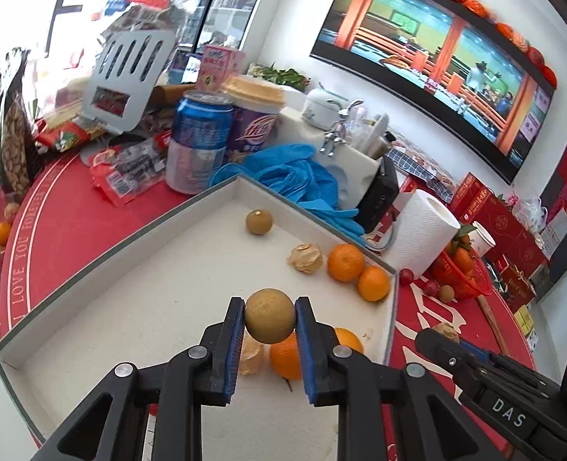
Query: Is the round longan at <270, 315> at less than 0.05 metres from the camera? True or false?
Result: false
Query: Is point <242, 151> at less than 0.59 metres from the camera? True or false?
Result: true
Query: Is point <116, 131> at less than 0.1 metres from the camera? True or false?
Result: false
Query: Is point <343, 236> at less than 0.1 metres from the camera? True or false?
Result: false
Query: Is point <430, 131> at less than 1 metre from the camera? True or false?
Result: false
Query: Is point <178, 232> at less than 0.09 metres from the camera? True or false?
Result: false
